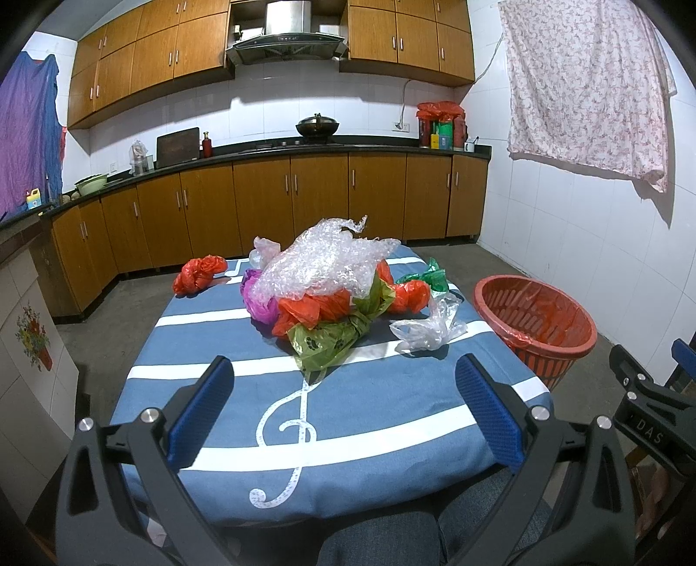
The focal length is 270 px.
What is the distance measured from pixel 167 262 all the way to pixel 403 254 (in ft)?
5.770

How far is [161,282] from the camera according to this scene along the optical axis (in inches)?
62.08

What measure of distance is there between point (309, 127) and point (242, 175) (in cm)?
57.0

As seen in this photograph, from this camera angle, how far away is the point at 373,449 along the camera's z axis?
21.4 centimetres

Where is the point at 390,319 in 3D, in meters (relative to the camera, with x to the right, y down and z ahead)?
(0.065, 0.052, 0.399)

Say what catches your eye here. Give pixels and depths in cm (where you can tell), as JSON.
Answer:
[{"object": "green paw-print bag", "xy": [329, 339], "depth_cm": 31.6}, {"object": "blue striped tablecloth", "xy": [392, 418], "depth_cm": 24.5}, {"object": "knotted orange bag", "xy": [198, 274], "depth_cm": 47.2}, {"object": "clear plastic bag", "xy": [429, 326]}]

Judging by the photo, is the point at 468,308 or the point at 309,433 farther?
the point at 468,308

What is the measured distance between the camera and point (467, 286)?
58.46 inches

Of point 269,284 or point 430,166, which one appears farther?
point 430,166

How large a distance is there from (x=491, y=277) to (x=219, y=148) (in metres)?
2.172

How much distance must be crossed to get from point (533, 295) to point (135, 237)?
221.4cm

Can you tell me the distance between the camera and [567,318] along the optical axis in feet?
1.429

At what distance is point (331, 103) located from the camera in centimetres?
183.4

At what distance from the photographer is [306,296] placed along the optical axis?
330mm

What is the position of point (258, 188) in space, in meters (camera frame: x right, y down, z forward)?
(-0.565, -0.611, 1.559)

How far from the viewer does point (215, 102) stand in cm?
160.5

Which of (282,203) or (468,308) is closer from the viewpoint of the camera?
(468,308)

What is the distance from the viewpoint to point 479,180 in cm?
182.3
